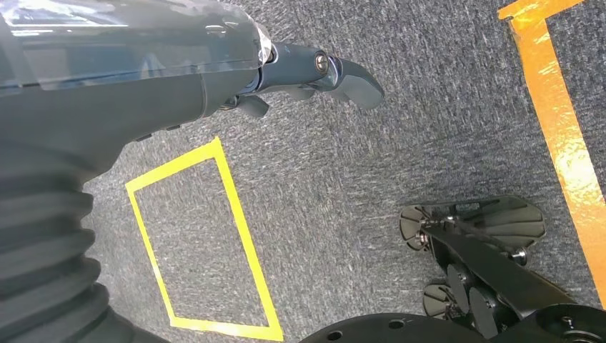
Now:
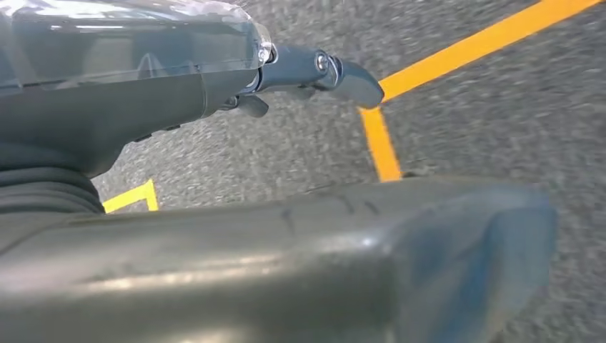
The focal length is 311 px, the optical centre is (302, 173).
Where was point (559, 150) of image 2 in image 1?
out of view
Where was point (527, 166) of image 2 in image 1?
out of view
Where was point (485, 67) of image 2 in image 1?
out of view
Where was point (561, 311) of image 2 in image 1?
out of view
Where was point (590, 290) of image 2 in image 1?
out of view
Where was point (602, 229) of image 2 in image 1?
out of view
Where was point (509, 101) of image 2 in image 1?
out of view
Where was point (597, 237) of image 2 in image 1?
out of view
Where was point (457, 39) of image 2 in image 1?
out of view
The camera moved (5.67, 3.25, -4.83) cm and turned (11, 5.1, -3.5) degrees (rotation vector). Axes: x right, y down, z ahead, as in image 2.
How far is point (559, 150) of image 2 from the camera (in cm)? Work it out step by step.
Same point in image 1: out of view, so can't triangulate
Depth ≈ 47.4 cm
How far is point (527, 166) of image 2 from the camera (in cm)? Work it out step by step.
Same point in image 1: out of view, so can't triangulate
Depth ≈ 49.6 cm
